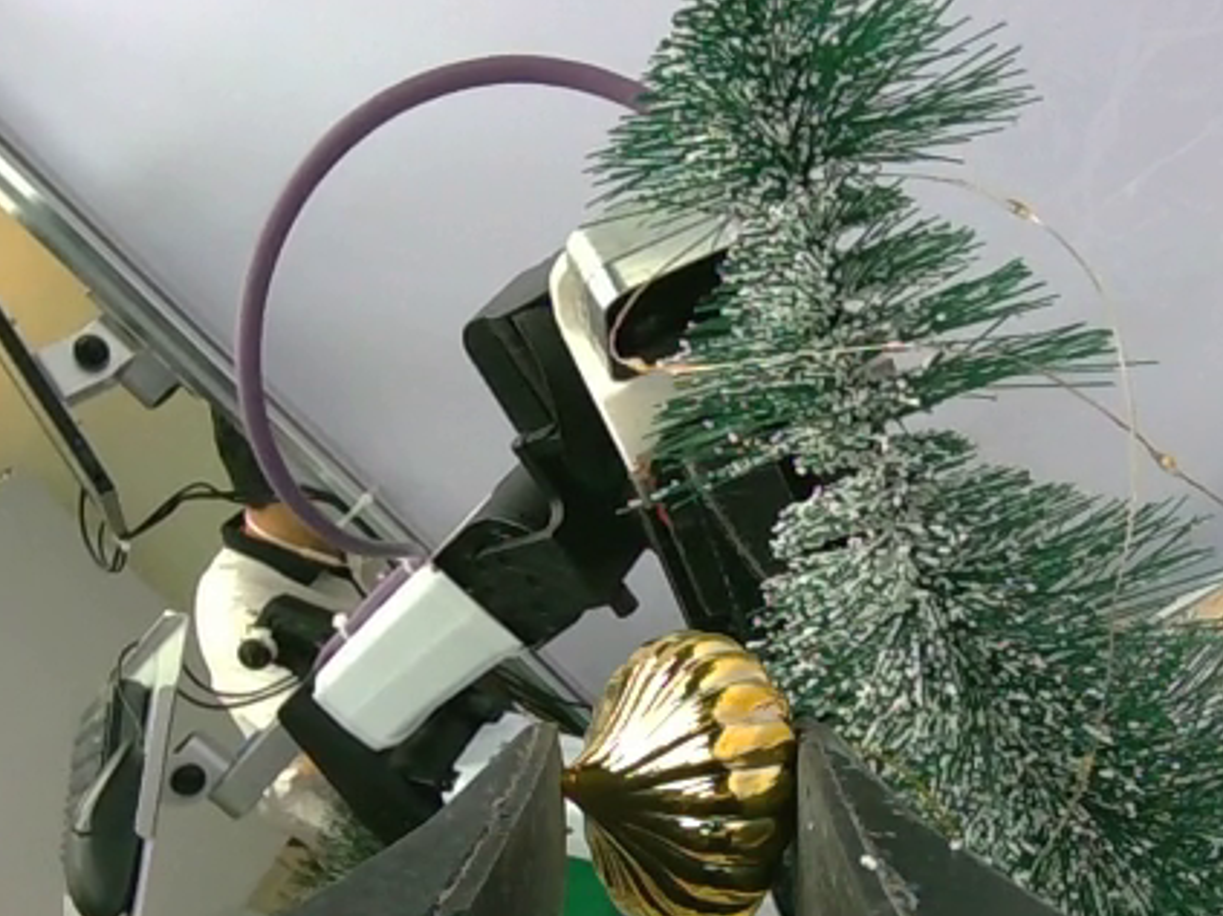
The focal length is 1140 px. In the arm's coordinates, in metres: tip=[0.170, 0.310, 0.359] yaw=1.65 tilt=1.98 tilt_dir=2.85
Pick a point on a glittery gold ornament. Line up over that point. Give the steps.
Glittery gold ornament: pixel (683, 775)
Where the gripper would land: (671, 754)
Gap right in the image ~ 0.004 m
Gap up in the image ~ -0.015 m
Image right, in the arm's axes = (cos(yaw), sin(yaw)) = (cos(1.65), sin(1.65)) = (-0.079, 0.997)
Image up, in the arm's axes = (-sin(yaw), cos(yaw)) = (-0.997, -0.079)
Move = gap right * image right + gap up * image up = 0.004 * (-0.079, 0.997) + (-0.015) * (-0.997, -0.079) = (0.015, 0.005) m
Goal = tip + move = (0.170, 0.310) + (0.015, 0.005) = (0.185, 0.315) m
Length of the move = sqrt(0.015**2 + 0.005**2) = 0.016 m
Lined up before the move (within 0.02 m)? 0.016 < 0.02, so yes
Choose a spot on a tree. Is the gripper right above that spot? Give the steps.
Tree: pixel (1152, 767)
Where the gripper would land: (671, 754)
Gap right in the image ~ 0.048 m
Gap up in the image ~ 0.040 m
Image right, in the arm's axes = (cos(yaw), sin(yaw)) = (cos(1.65), sin(1.65)) = (-0.079, 0.997)
Image up, in the arm's axes = (-sin(yaw), cos(yaw)) = (-0.997, -0.079)
Move = gap right * image right + gap up * image up = 0.048 * (-0.079, 0.997) + 0.040 * (-0.997, -0.079) = (-0.044, 0.045) m
Goal = tip + move = (0.170, 0.310) + (-0.044, 0.045) = (0.126, 0.355) m
Length of the move = sqrt((-0.044)**2 + 0.045**2) = 0.063 m
Lined up (within 0.02 m)? 0.063 >= 0.02, so no
